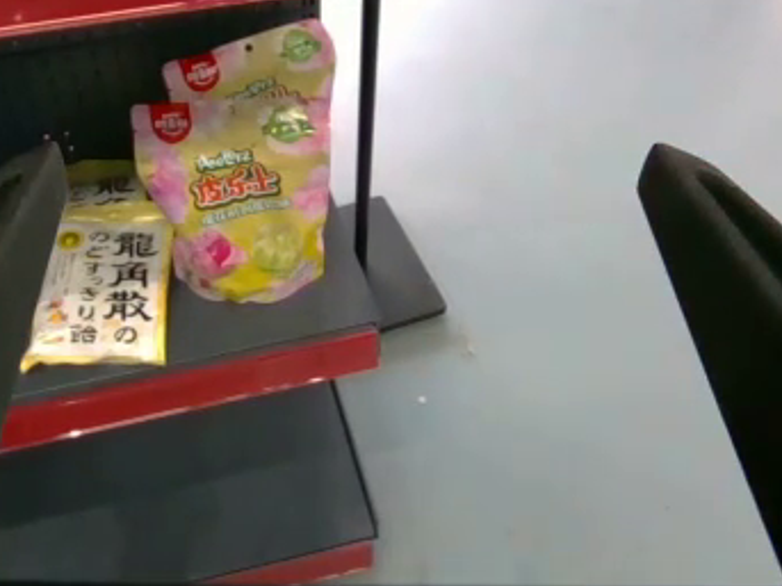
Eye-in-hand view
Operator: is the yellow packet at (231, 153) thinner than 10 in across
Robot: yep
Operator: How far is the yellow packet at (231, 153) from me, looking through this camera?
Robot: 26.0 in
